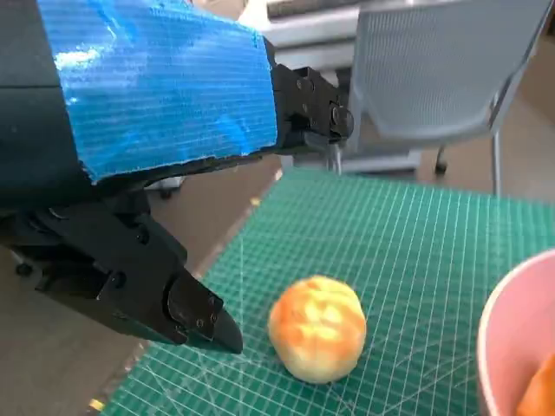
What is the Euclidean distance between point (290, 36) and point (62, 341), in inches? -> ~48.6 in.
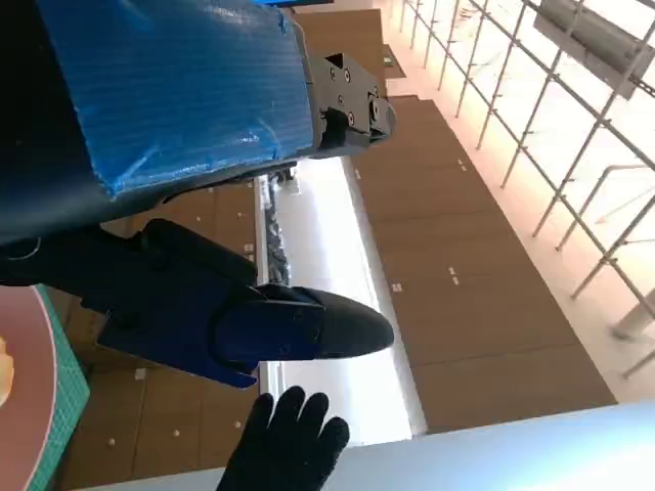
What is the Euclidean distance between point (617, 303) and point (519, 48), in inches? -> ~89.4 in.
